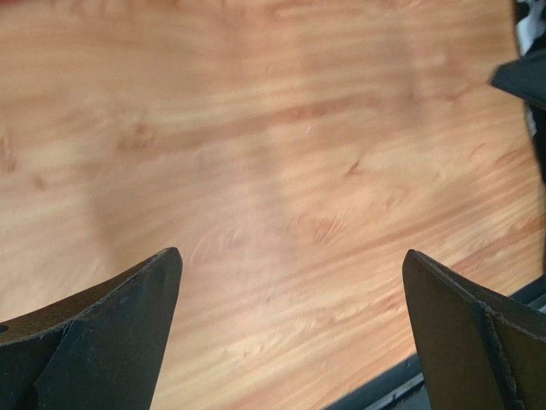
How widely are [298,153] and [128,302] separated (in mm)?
272

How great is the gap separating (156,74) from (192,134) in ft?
0.176

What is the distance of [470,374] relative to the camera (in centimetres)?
8.9

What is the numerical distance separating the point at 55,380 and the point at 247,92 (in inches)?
11.78

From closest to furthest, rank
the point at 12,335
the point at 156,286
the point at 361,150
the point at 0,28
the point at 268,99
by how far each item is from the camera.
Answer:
1. the point at 12,335
2. the point at 156,286
3. the point at 0,28
4. the point at 268,99
5. the point at 361,150

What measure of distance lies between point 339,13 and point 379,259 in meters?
0.246

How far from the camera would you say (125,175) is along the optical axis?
0.987ft

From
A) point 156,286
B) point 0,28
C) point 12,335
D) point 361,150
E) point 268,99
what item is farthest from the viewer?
point 361,150

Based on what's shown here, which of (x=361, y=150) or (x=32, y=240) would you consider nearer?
(x=32, y=240)

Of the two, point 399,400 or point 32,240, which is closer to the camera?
point 32,240

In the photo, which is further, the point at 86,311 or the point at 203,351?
the point at 203,351

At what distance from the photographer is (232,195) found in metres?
0.333

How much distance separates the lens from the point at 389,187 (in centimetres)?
39.7

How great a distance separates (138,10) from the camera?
12.20 inches

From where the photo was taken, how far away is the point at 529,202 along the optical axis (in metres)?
0.483

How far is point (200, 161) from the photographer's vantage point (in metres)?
0.323

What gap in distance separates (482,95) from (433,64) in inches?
3.25

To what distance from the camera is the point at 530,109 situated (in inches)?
19.06

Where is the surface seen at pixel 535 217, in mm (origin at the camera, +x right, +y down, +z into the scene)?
(341, 16, 487)

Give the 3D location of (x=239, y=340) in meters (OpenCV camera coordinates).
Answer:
(-0.028, 0.114, 0.329)

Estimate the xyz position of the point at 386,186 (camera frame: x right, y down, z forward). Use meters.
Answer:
(0.116, -0.019, 0.395)

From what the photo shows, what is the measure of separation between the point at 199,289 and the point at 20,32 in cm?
22.3

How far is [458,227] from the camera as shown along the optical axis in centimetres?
43.3
